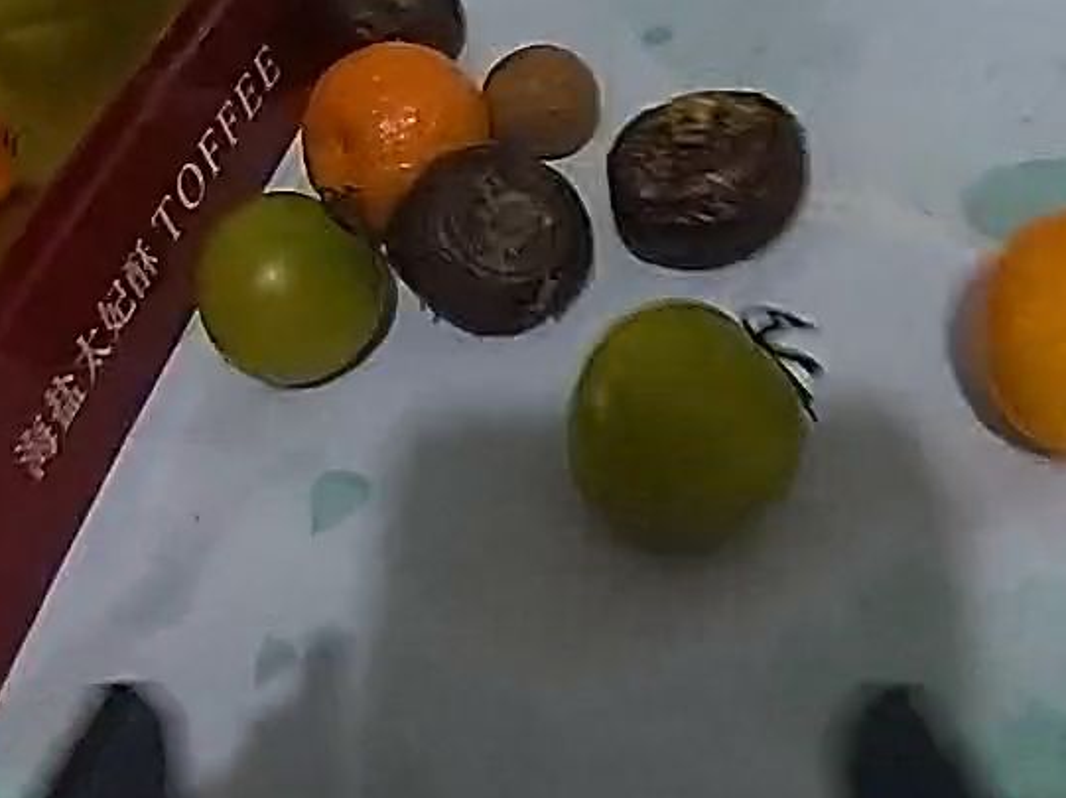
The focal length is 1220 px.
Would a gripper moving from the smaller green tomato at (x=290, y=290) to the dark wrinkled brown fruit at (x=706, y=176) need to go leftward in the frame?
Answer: no
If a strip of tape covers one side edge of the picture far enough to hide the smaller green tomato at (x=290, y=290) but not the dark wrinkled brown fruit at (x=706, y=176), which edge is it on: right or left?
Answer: left
